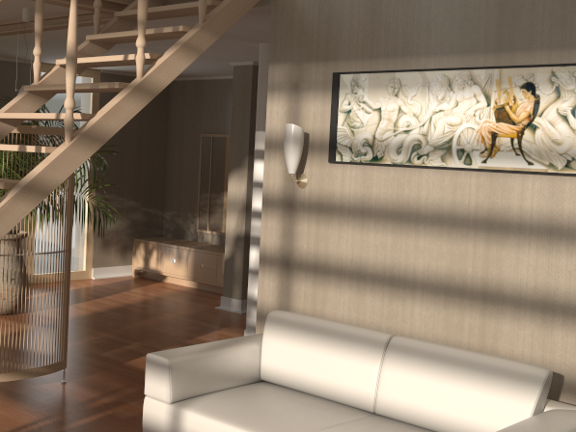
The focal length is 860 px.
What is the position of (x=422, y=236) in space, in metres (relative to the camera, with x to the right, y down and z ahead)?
(0.66, 0.10, 4.34)

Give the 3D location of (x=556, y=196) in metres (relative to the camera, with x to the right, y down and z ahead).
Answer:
(1.18, -0.09, 3.90)

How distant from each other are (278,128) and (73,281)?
5.28 m

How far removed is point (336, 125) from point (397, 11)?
0.68 m

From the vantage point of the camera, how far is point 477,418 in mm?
3620

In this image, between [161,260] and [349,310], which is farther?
[161,260]

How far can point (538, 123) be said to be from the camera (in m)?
3.93

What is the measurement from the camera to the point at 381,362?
3.96 meters

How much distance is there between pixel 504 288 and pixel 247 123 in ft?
14.6

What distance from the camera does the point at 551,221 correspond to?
12.9 feet

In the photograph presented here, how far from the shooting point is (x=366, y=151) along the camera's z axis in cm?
452

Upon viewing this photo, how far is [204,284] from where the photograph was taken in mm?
9408

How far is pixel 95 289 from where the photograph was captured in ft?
29.6

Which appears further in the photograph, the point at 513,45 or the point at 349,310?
the point at 349,310

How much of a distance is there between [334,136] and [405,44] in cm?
62

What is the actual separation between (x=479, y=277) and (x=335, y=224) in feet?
2.84

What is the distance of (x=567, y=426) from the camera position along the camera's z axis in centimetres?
335

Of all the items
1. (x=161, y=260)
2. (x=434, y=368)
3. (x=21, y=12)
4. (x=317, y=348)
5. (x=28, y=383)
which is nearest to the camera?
(x=434, y=368)

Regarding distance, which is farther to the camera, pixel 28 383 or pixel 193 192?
pixel 193 192

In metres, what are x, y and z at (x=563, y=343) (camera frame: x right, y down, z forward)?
(1.20, 0.56, 3.90)

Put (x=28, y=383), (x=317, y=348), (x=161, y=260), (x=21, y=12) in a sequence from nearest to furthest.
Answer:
(x=317, y=348) → (x=28, y=383) → (x=21, y=12) → (x=161, y=260)

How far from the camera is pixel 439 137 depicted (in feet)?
13.9

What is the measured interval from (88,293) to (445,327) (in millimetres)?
5305
